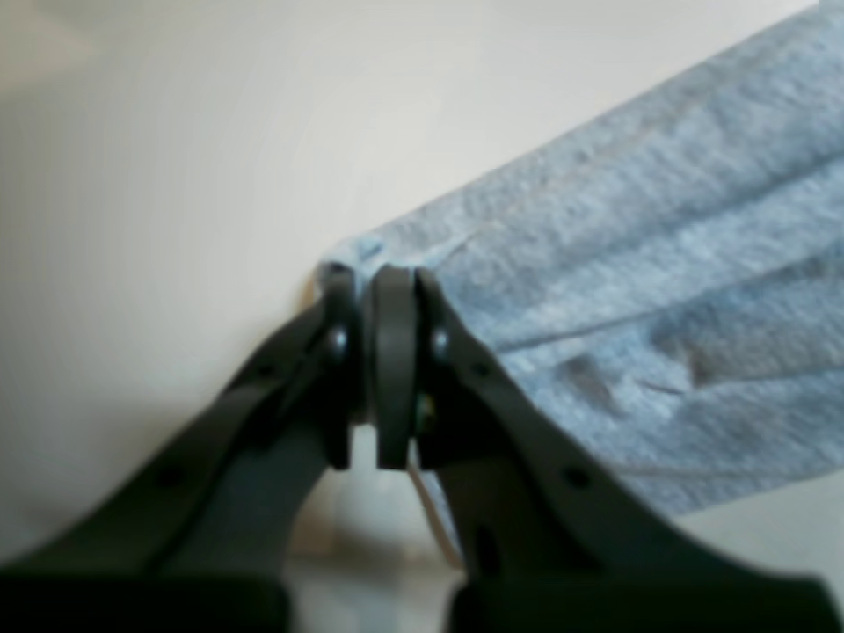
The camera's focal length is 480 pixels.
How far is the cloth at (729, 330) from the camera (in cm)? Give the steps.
Real size: about 13.1 cm
Opposite edges: (617, 109), (804, 478)
Apparent size = sqrt((804 - 617)^2 + (478 - 109)^2) = 414 px
Distance = focal length * real size / apparent size = 480 * 13.1 / 414 = 15.2 cm
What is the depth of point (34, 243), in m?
0.302
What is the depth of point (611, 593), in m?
0.040
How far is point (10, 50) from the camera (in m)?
0.298
